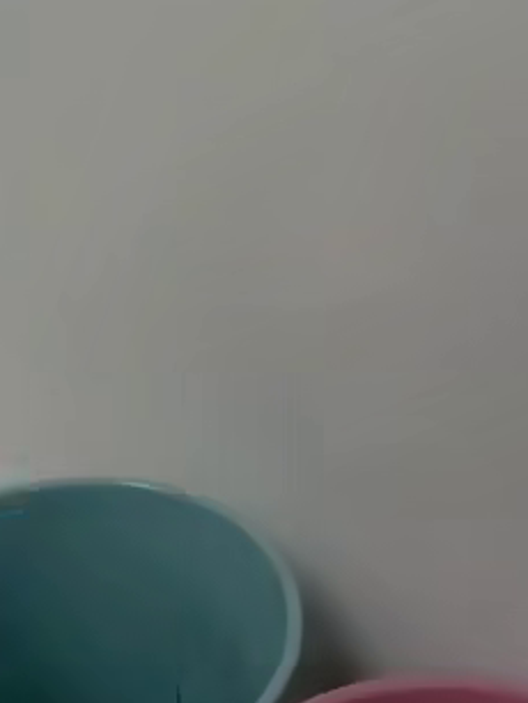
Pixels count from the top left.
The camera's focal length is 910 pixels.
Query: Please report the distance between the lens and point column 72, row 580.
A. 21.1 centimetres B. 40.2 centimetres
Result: B.
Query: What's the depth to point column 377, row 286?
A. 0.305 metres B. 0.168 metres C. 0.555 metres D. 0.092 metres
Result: A.
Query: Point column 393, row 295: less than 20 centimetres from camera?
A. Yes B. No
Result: B.
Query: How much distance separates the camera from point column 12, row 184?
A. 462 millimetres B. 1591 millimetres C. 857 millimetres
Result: A.
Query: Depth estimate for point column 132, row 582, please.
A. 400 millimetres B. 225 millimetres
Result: A.
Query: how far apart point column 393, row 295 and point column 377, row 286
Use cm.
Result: 0.7 centimetres
